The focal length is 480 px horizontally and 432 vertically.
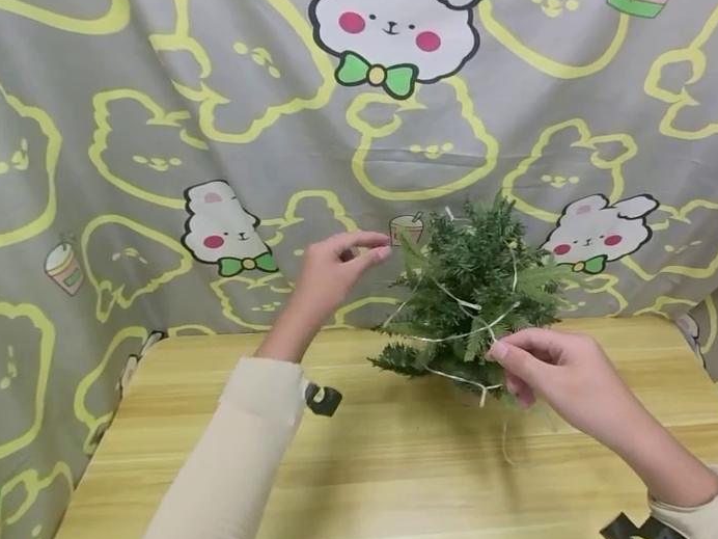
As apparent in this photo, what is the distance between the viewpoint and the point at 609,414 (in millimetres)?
313

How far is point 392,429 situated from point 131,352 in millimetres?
466

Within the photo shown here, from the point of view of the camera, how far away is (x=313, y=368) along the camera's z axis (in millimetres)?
877

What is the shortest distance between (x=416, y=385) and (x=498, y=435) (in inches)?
6.56

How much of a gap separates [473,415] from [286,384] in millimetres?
416

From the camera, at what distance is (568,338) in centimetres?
35.4

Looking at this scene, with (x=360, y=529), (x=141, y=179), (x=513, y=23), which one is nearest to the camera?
(x=513, y=23)

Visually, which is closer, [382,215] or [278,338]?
[278,338]

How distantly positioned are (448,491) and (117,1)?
0.768m

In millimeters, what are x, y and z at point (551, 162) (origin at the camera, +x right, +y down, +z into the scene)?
(282, -175, 676)

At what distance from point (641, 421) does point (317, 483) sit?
50.6cm

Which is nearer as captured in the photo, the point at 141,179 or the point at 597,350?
the point at 597,350

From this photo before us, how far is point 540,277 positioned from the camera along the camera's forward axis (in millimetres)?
589

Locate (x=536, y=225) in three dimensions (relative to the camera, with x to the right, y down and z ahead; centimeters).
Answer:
(28.8, -8.0, 75.4)

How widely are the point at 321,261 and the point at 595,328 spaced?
614 mm

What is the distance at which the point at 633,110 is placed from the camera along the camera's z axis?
0.622 meters

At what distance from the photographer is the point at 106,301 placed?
0.814m

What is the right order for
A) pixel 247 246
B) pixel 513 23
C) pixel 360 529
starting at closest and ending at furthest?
1. pixel 513 23
2. pixel 360 529
3. pixel 247 246

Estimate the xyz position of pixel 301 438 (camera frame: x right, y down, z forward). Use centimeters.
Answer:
(-8.4, 28.5, 75.4)

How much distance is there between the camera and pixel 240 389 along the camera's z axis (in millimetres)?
453

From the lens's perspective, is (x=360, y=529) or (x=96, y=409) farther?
(x=96, y=409)

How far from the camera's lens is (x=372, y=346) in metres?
0.913

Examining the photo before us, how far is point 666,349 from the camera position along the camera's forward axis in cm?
79.9
